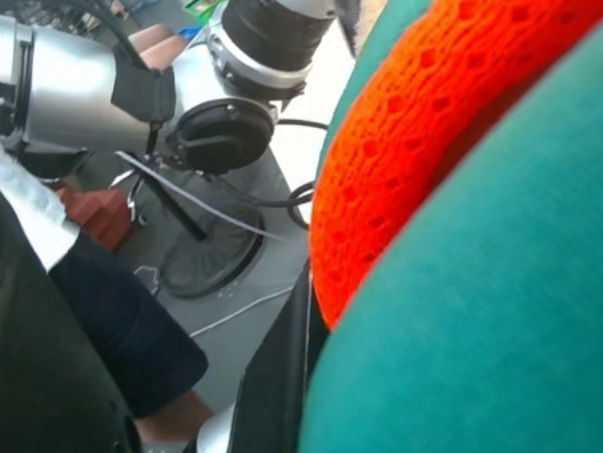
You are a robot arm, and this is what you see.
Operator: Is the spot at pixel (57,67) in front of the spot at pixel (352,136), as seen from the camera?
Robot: No.
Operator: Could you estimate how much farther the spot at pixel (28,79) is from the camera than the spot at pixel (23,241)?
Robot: Approximately 4.9 cm.
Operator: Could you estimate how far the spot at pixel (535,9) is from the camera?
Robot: I'd estimate 5.4 cm.
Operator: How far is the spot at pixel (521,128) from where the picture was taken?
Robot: Depth: 5.0 cm.
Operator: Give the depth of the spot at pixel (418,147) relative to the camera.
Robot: Roughly 5.9 cm.
